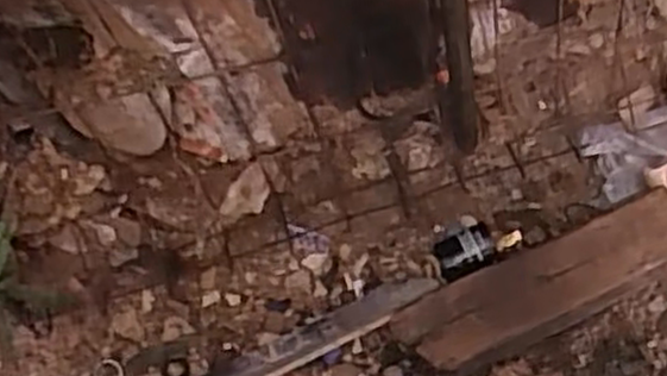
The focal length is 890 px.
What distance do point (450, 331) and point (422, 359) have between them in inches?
2.57

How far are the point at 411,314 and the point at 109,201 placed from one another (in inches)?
17.07

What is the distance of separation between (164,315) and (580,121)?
66.8cm

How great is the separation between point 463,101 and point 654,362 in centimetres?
46.4

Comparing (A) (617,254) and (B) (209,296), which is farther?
(B) (209,296)

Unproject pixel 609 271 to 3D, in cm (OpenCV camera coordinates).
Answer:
(38.0, 11.5, 119.1)

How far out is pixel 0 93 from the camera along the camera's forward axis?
1117 mm

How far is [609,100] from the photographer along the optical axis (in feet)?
4.264

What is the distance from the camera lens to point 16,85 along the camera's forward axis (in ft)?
3.637

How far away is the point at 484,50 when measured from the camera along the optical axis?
1.176 meters

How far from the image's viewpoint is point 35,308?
51.02 inches

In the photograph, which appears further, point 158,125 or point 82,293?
point 82,293

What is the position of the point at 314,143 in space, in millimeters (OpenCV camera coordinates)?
(-24, -62, 1297)

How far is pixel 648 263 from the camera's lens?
119.2 centimetres

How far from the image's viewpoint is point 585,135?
4.163 feet

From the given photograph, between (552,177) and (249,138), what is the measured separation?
0.453 meters

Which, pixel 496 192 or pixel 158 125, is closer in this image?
pixel 158 125

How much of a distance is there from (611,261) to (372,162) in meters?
0.373

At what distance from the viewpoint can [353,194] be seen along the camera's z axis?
1.332 metres

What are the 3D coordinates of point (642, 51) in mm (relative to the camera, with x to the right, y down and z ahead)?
(454, -202, 1279)

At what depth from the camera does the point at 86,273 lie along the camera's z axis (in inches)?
51.69
